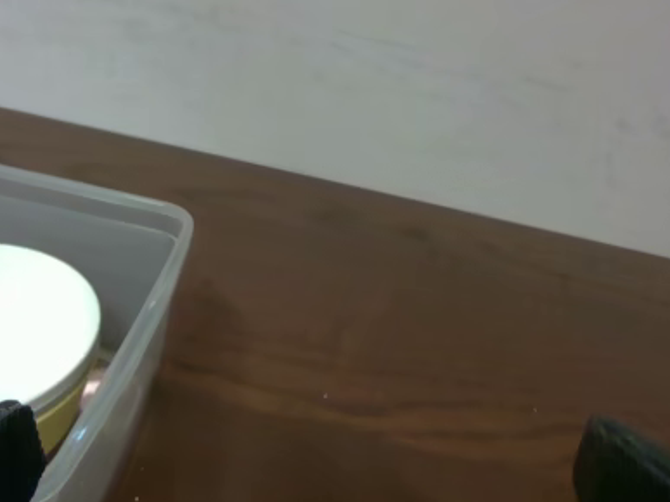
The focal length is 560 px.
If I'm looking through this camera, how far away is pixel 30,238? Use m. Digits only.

0.295

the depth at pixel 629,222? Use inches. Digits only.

24.7

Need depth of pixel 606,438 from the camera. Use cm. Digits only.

8.8

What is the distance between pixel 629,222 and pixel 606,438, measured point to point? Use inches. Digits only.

24.0

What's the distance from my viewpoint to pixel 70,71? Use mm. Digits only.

560

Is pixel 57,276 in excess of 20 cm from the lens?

yes

